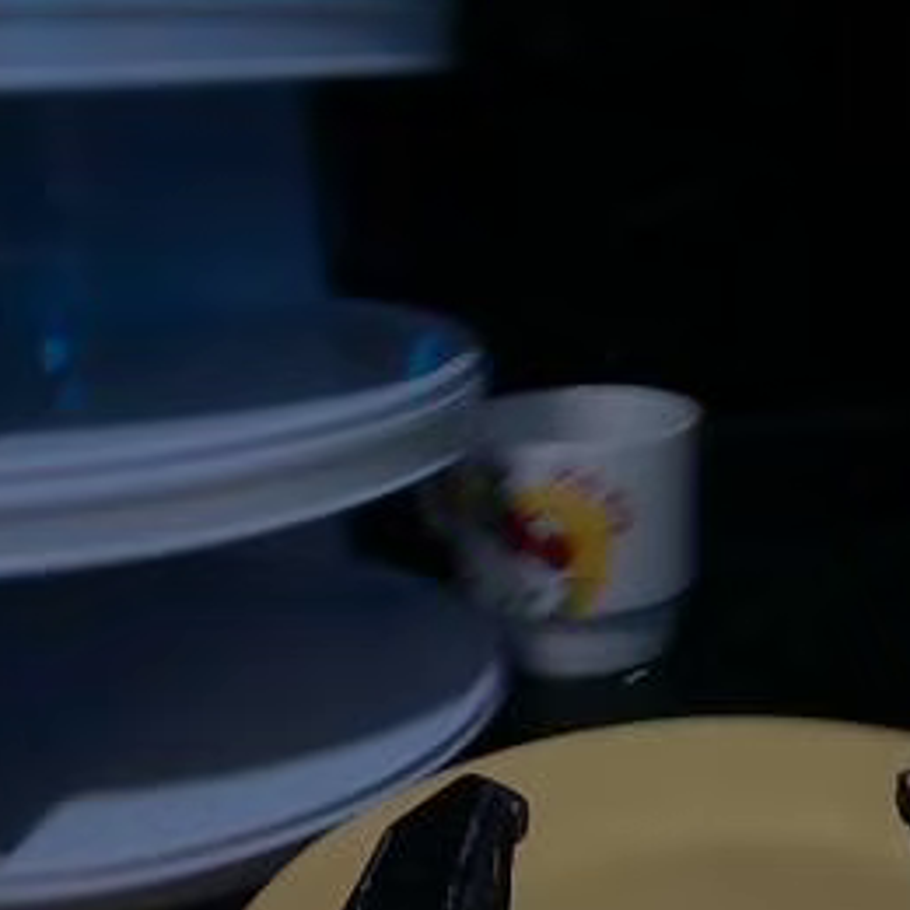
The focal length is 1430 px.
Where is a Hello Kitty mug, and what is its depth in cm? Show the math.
Location: (572, 512)
Edges: (441, 523), (693, 535)
Apparent span = √((693 − 441)² + (535 − 523)²) = 252 px
Physical span ≈ 8.6 cm
Depth = focal length × physical span ÷ apparent span = 1430 × 8.6 ÷ 252 = 48.8 cm
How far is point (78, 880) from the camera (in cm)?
35.2
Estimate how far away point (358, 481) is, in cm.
35.8
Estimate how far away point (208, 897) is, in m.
0.37
